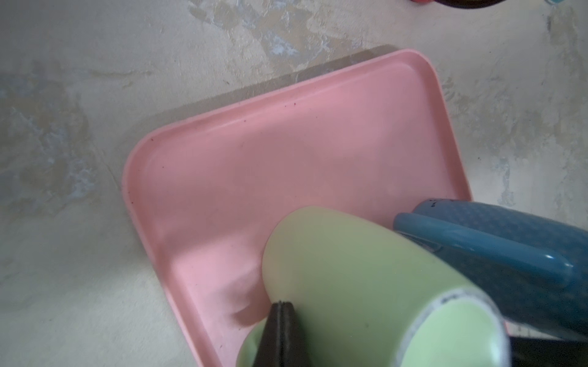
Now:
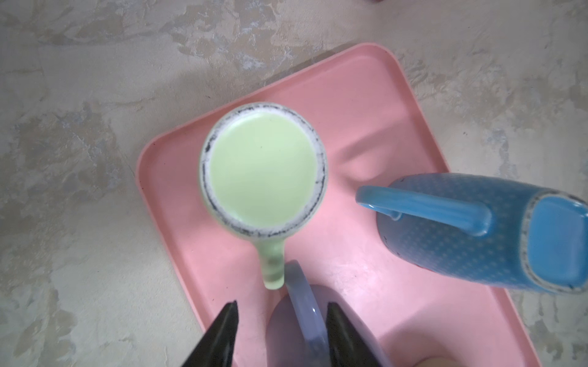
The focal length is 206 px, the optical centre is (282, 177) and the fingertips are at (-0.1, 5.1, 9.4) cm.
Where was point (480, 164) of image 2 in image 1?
[488, 190]
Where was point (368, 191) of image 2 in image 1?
[407, 220]
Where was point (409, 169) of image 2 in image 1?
[433, 192]
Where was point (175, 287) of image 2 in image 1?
[169, 333]
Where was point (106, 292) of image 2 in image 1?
[62, 350]
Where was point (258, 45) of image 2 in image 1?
[292, 27]
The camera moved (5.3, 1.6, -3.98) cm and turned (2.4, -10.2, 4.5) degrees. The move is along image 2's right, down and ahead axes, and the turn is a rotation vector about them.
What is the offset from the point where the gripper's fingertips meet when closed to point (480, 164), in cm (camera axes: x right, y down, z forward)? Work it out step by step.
In image 1: (488, 190)
Lens distortion: small
Corrected for the turn = (488, 190) rotated by (-2.4, 10.2, -4.5) degrees = (580, 181)
Disparity in x = 580 - 480 = 100 px
Pixels from centre = 580 - 282 = 298 px
Depth = (focal length × move right - pixels from centre × move ahead) / disparity = (206 × 5.3 - 298 × (-3.98)) / 100 = (1091.8 - (-1186.04)) / 100 = 2277.84 / 100 = 22.8 cm
Right of the camera ≈ 22.1 cm
Down from the camera ≈ -1.3 cm
Offset = (right, down, depth) - fingertips = (22.1, -1.3, 22.8) - (-0.1, 5.1, 9.4) = (22.2, -6.4, 13.4) cm
Between the fingers? no
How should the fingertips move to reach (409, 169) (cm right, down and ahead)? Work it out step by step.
In image 1: (433, 192)
Lens distortion: small
Corrected for the turn = (433, 192) rotated by (-2.4, 10.2, -4.5) degrees = (501, 188)
Disparity in x = 501 - 409 = 92 px
Pixels from centre = 501 - 282 = 219 px
Depth = (focal length × move right - pixels from centre × move ahead) / disparity = (206 × 5.3 - 219 × (-3.98)) / 92 = (1091.8 - (-871.62)) / 92 = 1963.42 / 92 = 21.3 cm
Right of the camera = (x - centre x) × depth / focal length = (409 - 282) × 21.3 / 206 = 13.1 cm
Down from the camera = (y - centre y) × depth / focal length = (169 - 177) × 21.3 / 206 = -0.8 cm
Offset = (right, down, depth) - fingertips = (13.1, -0.8, 21.3) - (-0.1, 5.1, 9.4) = (13.2, -5.9, 11.9) cm
Between the fingers? no
